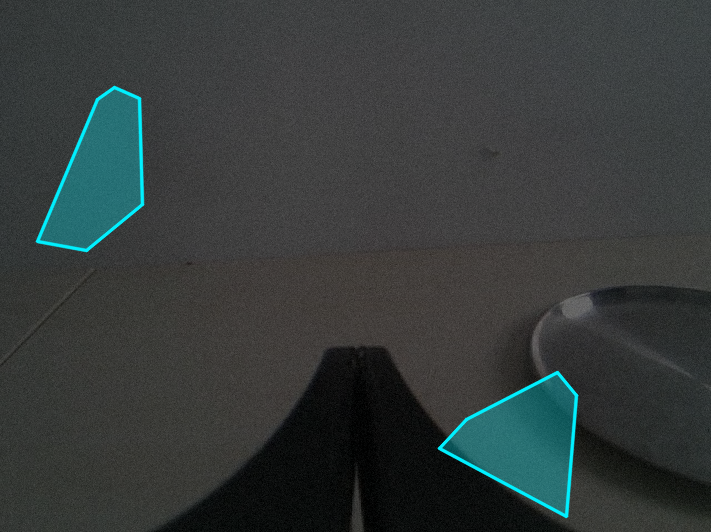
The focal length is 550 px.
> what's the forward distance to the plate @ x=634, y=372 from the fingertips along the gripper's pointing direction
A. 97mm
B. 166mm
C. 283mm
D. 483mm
C
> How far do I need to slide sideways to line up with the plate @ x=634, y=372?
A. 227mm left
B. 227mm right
B
